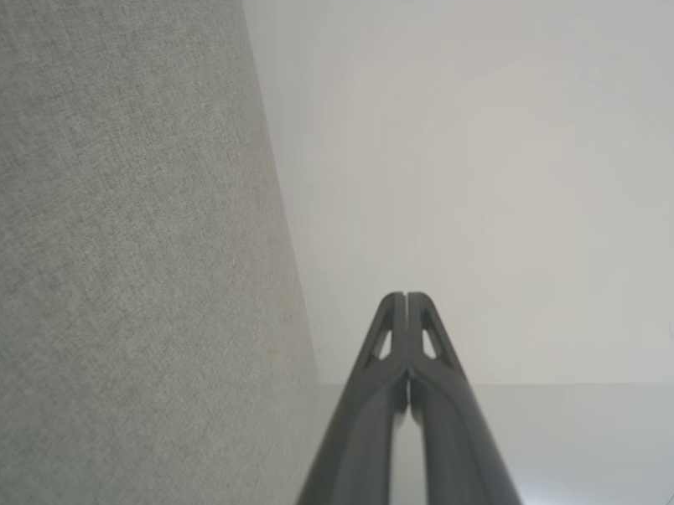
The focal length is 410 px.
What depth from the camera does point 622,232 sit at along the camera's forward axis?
51.8cm

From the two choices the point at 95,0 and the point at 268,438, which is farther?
the point at 268,438

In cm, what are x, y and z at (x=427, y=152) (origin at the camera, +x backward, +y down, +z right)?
(-53.2, -13.2, 11.8)

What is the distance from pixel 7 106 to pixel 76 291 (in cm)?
6.8

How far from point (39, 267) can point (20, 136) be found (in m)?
0.045

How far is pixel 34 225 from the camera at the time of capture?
0.526 feet

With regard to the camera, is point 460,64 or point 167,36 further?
point 460,64

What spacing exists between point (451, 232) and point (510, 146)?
0.466 ft

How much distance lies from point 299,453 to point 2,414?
0.346 meters

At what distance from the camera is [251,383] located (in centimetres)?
32.0

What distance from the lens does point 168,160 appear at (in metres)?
0.231

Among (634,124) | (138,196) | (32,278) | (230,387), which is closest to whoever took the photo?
(32,278)

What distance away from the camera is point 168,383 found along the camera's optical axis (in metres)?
0.224

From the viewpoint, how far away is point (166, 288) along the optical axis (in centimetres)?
22.5

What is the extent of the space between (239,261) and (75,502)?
17.4 cm

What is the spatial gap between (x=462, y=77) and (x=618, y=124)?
20.7 centimetres

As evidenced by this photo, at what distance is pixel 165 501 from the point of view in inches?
8.66

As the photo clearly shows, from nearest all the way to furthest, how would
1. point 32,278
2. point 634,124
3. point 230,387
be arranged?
point 32,278, point 230,387, point 634,124

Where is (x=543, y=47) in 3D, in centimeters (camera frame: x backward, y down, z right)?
(-44.9, -24.3, 24.0)

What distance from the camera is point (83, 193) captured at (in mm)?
180

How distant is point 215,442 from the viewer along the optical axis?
0.265 metres

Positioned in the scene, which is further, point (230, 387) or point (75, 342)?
point (230, 387)

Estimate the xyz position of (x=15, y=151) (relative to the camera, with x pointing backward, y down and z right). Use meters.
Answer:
(-0.154, -0.034, -0.106)
